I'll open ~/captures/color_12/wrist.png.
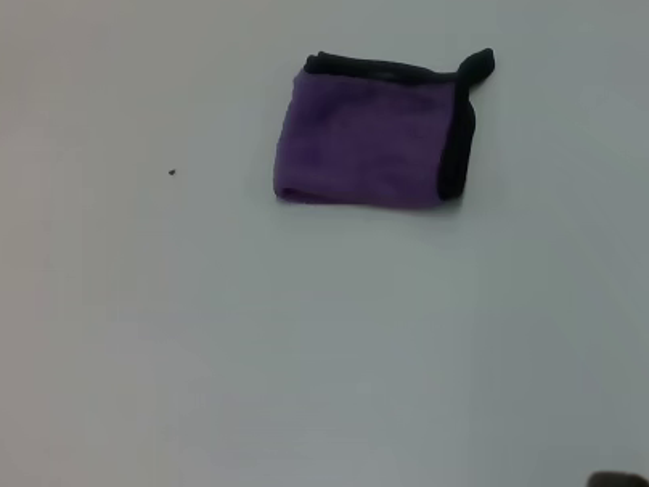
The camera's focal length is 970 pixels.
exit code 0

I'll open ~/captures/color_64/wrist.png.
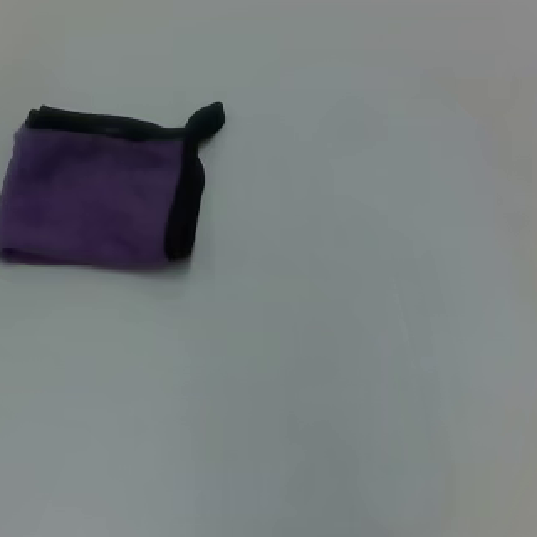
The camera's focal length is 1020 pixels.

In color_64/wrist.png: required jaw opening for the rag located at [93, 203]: 4.5 inches
